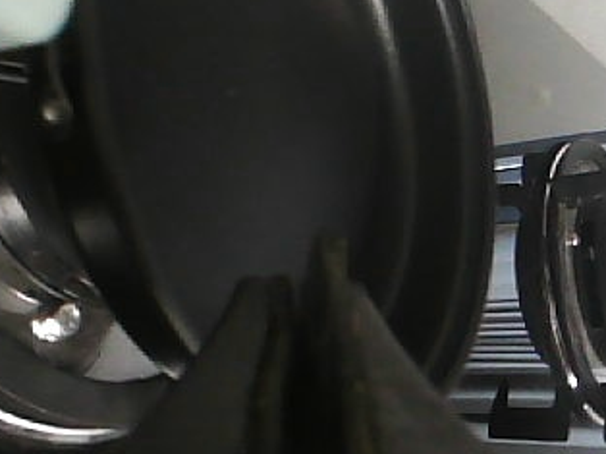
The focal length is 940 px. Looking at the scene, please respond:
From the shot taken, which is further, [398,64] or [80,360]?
[398,64]

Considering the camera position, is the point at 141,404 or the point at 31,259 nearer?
the point at 31,259

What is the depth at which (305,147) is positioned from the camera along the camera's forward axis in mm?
247

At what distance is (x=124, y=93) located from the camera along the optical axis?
7.40 inches

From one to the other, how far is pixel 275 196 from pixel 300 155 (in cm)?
1.8

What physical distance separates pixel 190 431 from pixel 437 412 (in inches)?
0.89

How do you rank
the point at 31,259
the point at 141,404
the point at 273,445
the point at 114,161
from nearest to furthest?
the point at 273,445
the point at 114,161
the point at 31,259
the point at 141,404

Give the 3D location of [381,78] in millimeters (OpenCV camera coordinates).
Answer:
(24, -45, 281)

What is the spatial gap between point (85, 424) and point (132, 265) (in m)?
0.101

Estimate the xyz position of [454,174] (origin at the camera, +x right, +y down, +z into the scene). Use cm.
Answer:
(4.5, -1.6, 28.1)

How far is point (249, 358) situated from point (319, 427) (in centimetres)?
1.3

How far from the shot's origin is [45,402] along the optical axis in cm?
23.5

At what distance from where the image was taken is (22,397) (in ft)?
0.755

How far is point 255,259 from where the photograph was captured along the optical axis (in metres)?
0.218

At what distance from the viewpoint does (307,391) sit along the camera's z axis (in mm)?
111

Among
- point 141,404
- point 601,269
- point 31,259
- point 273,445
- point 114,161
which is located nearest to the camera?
point 273,445

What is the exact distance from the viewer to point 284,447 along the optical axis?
9.9cm

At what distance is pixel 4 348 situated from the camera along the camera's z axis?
0.734ft

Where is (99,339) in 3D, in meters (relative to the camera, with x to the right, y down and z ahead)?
(-0.052, 0.028, 0.246)

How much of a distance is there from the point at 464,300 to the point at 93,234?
131 mm

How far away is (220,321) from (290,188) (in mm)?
130

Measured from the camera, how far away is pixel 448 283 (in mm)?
267

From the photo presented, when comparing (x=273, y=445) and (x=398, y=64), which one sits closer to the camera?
(x=273, y=445)
